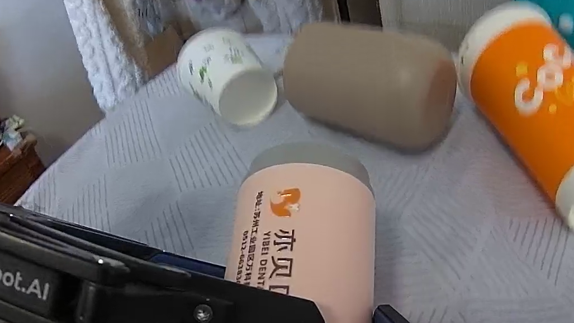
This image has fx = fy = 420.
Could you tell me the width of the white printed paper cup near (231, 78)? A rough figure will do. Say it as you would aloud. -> six centimetres
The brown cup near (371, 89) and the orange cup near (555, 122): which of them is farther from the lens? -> the brown cup
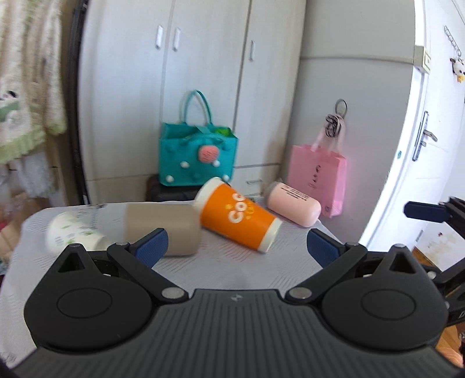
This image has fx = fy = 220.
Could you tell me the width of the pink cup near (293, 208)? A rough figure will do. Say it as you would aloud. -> six centimetres
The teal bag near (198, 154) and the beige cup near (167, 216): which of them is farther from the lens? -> the teal bag
